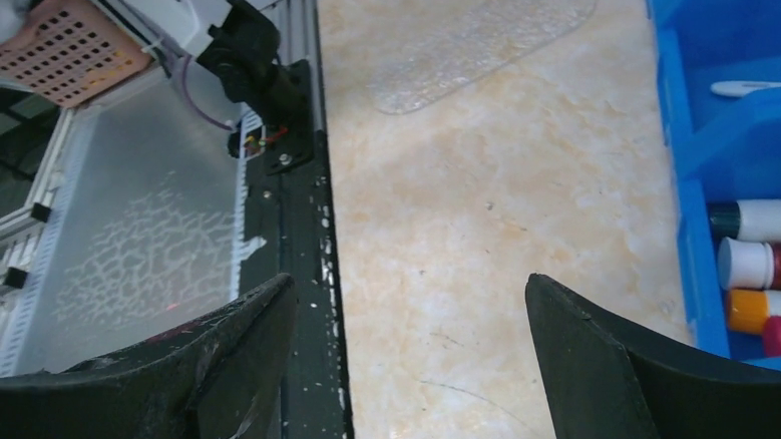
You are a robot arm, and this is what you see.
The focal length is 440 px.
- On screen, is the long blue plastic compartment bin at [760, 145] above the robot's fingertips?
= yes
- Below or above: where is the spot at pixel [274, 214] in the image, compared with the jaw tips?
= above
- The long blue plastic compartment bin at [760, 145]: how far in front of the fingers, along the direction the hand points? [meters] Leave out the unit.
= 0.123
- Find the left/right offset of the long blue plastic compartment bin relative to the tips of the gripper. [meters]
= 0.207 to the right
